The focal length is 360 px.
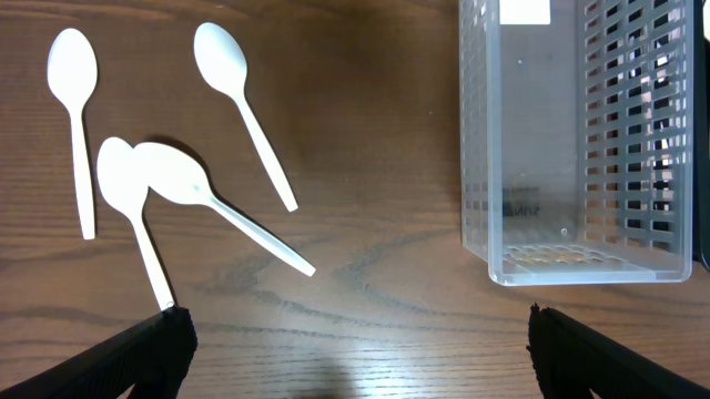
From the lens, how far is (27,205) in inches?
11.15

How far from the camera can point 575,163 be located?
30.8 centimetres

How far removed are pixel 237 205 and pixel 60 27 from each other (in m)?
0.199

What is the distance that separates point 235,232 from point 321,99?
5.09 inches

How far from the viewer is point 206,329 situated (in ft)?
0.961

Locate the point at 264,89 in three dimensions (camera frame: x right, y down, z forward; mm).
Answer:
(-76, -90, 294)

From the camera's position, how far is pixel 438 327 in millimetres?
305

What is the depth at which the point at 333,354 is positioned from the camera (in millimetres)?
299

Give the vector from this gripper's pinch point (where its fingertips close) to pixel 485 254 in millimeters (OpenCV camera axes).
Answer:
(88, 4, 150)

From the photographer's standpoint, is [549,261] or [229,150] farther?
[229,150]

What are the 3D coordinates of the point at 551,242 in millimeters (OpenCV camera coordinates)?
(167, 36, 308)

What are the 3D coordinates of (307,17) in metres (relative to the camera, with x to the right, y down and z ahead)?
(-0.041, -0.150, 0.295)

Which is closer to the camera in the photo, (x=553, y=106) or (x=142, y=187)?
(x=142, y=187)

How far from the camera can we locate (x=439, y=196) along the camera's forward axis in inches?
11.96

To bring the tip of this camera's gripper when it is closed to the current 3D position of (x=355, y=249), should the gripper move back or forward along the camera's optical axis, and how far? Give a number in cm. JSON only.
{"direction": "forward", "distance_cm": 20.5}

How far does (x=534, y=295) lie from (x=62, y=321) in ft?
1.279

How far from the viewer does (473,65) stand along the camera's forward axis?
10.27 inches

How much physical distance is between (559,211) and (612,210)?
4.1cm

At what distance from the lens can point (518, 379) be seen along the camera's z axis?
309mm

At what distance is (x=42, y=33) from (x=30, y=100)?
0.054 meters

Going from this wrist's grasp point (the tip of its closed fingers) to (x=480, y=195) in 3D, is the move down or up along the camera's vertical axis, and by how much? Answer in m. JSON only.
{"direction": "up", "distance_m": 0.037}

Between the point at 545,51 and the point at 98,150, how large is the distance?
37.9 cm

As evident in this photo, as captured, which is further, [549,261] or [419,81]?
[419,81]

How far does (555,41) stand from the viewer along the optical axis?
0.306 metres

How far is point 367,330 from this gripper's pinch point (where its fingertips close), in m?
0.219
